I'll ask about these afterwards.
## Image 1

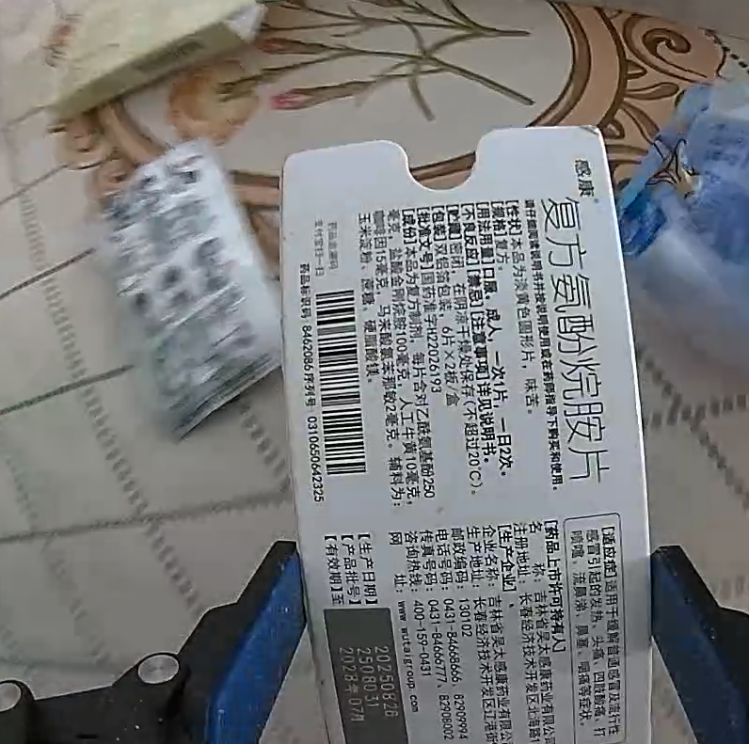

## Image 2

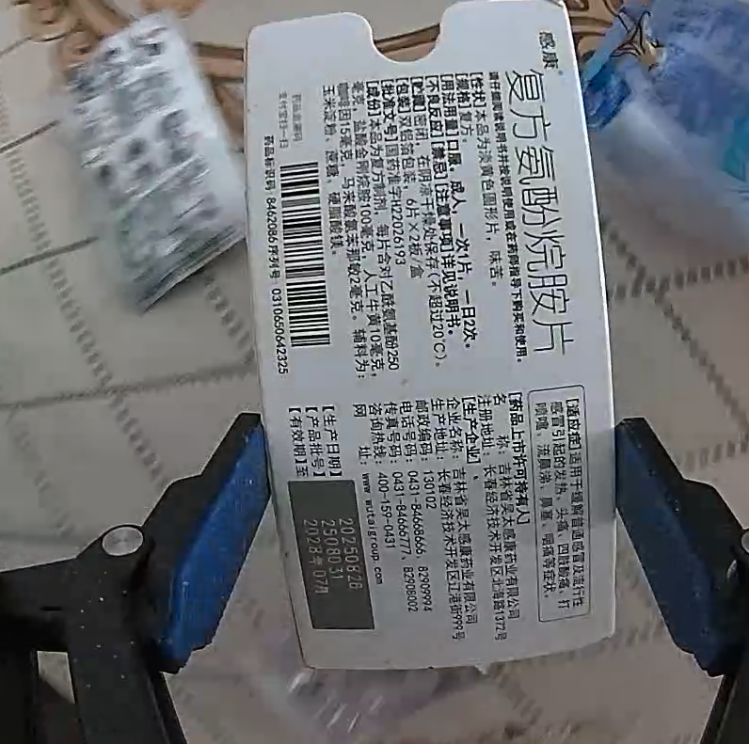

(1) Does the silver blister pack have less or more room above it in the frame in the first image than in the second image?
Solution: more
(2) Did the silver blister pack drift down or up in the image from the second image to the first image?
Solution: down
